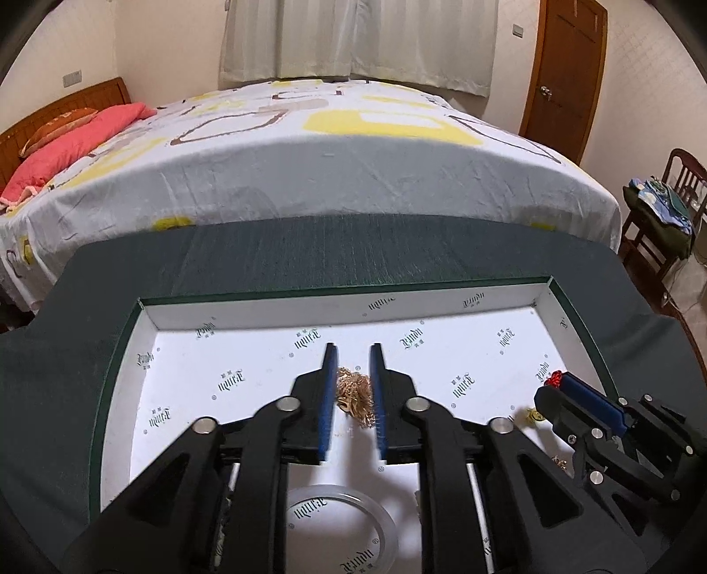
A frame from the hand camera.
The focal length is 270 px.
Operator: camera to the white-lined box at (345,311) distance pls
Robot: 181 mm
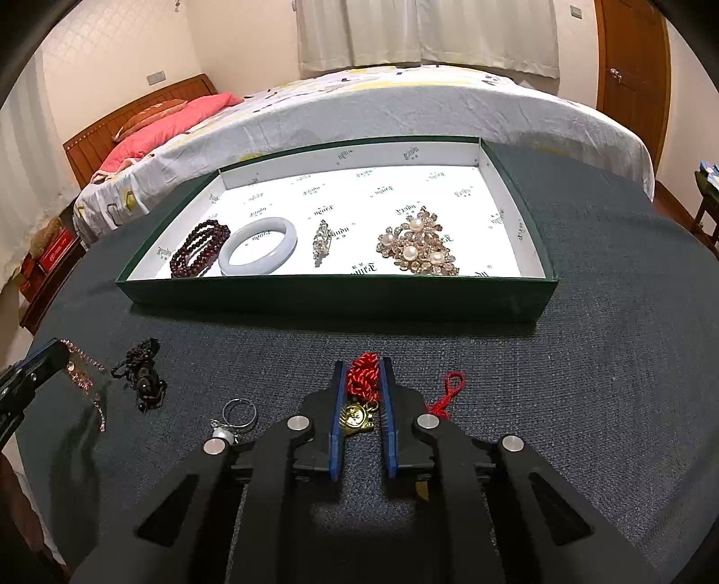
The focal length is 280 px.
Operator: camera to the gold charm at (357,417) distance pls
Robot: 114 mm
